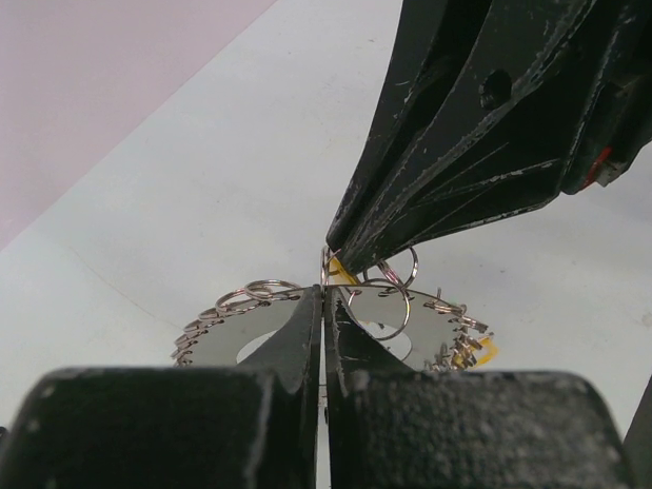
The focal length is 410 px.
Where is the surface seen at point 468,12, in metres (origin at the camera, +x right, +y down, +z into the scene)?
(0.038, -0.062, 0.109)

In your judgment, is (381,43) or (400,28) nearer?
(400,28)

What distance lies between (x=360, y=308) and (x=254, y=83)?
548 mm

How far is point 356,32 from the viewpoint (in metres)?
0.646

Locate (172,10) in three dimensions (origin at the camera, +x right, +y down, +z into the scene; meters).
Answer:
(-0.226, -0.344, 0.603)

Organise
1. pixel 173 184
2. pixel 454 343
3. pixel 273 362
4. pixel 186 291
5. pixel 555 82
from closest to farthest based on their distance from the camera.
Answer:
pixel 273 362, pixel 555 82, pixel 454 343, pixel 186 291, pixel 173 184

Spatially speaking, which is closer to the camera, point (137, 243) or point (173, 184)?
point (137, 243)

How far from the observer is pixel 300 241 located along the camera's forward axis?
46.3 centimetres

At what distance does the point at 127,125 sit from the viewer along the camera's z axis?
626 millimetres

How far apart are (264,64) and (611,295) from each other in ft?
1.850

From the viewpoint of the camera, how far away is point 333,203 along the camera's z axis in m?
0.482

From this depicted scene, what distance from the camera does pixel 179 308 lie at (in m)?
0.454

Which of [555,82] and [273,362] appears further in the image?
[555,82]

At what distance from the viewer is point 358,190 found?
0.467ft

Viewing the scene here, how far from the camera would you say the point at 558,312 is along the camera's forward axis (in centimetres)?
36.1

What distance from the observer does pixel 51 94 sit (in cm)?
52.9

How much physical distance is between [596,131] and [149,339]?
0.441 m

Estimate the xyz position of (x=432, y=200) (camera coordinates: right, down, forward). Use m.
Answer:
(0.035, -0.014, 0.134)

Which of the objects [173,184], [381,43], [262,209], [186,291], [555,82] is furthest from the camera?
[381,43]

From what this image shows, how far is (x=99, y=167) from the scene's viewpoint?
0.611 m

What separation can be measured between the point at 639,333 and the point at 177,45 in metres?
0.688

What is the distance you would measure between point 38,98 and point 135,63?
0.139 metres

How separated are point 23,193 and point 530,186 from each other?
2.081ft
